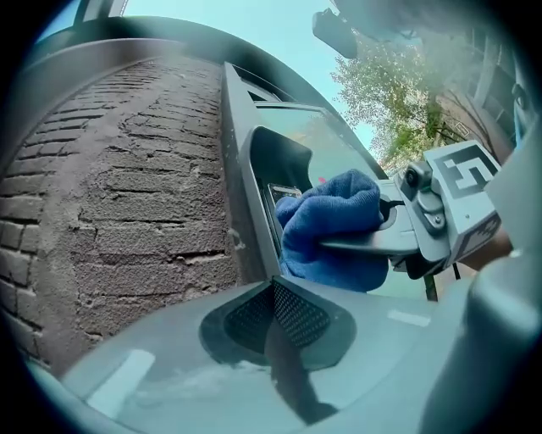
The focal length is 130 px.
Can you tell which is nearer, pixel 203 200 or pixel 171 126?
pixel 203 200

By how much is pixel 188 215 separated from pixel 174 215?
0.094 ft

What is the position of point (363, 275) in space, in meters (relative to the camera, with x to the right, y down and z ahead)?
(0.098, 0.067, 0.114)

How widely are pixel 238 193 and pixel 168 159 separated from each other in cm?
22.9

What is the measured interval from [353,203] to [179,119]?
572mm

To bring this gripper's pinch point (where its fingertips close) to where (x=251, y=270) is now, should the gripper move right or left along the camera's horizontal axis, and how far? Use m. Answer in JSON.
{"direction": "left", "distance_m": 0.042}

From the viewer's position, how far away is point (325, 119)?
1.017 meters

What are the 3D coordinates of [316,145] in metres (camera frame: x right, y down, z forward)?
(0.276, -0.448, 0.752)

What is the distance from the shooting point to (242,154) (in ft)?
0.618

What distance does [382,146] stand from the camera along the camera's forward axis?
10.140 feet

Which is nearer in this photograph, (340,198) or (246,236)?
(340,198)

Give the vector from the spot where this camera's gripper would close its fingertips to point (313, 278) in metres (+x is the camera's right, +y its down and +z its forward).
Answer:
(0.032, 0.011, 0.008)

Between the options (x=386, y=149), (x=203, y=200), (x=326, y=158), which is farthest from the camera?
(x=386, y=149)

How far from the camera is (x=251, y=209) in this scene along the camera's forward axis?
0.166 m

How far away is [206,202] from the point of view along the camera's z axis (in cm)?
27.0

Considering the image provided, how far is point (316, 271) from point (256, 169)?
18.7 centimetres

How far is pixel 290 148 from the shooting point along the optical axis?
21.2 cm

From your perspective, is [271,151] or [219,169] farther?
[219,169]

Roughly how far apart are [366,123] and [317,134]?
3482 millimetres

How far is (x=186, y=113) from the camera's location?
0.372 meters

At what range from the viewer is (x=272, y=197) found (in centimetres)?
17.9

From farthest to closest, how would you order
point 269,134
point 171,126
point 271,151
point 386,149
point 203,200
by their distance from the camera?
point 386,149, point 171,126, point 203,200, point 271,151, point 269,134

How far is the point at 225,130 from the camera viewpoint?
340 mm

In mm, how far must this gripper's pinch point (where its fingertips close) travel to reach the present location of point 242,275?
131

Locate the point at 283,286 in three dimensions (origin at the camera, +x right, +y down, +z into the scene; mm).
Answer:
(7, 57, 92)

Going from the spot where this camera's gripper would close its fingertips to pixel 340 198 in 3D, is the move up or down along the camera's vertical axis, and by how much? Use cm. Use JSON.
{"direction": "up", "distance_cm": 6.5}
